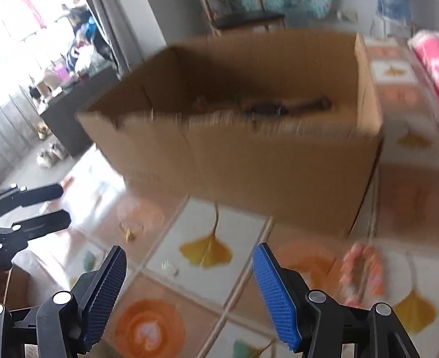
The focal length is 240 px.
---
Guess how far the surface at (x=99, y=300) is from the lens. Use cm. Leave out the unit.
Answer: 7.1
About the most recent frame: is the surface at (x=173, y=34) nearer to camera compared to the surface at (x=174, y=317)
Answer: No.
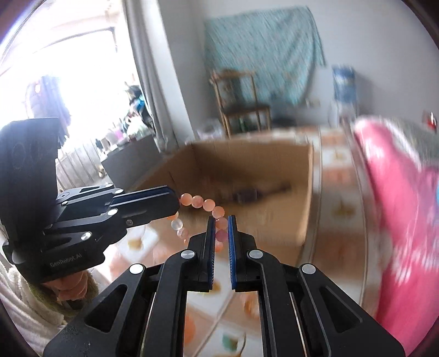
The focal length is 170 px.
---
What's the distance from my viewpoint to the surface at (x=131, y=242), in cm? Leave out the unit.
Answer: 33.0
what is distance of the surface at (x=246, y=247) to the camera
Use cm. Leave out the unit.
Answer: 8.9
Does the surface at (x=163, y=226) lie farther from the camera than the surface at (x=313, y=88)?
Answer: No.
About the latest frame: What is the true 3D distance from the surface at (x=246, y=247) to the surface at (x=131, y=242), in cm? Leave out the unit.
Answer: 34.7
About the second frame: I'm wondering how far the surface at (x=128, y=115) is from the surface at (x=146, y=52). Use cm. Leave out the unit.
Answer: 77.8
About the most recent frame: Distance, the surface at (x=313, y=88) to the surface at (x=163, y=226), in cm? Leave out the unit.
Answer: 189.8
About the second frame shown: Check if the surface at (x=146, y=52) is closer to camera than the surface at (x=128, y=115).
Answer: Yes.
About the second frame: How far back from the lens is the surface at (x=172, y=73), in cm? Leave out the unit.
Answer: 137.6
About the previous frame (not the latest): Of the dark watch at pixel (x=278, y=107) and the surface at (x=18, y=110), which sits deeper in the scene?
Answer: surface at (x=18, y=110)
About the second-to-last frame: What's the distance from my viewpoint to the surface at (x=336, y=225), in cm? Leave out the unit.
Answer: 17.7
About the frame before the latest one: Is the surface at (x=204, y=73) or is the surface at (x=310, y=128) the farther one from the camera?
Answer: surface at (x=204, y=73)
